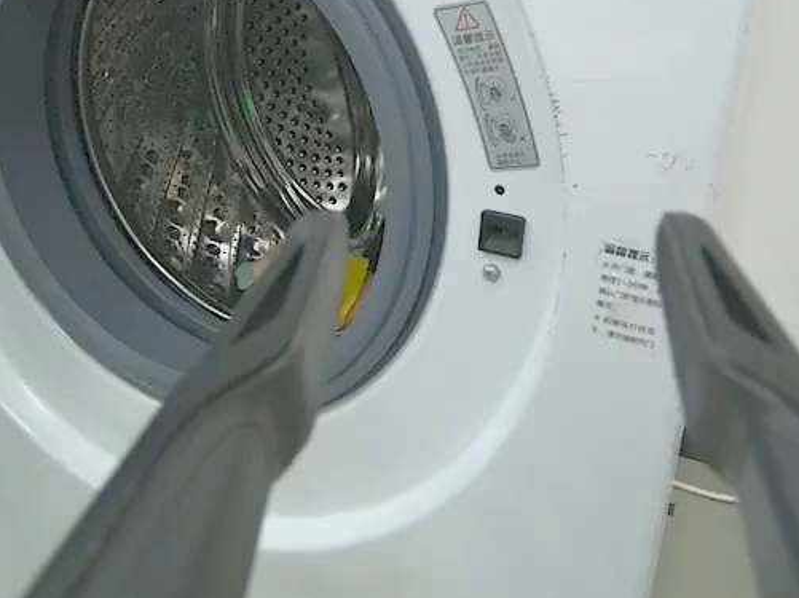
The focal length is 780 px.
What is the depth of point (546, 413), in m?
0.38
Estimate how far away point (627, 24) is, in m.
0.32
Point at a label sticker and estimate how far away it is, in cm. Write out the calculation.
Position in the image: (464, 18)
Edges: (460, 3), (518, 167)
Size in the image = √((518 − 460)² + (167 − 3)²) = 174 px
Actual size ≈ 8.1 cm
Depth = focal length × actual size ÷ size in the image = 780 × 8.1 ÷ 174 = 36.3 cm
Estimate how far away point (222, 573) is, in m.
0.07
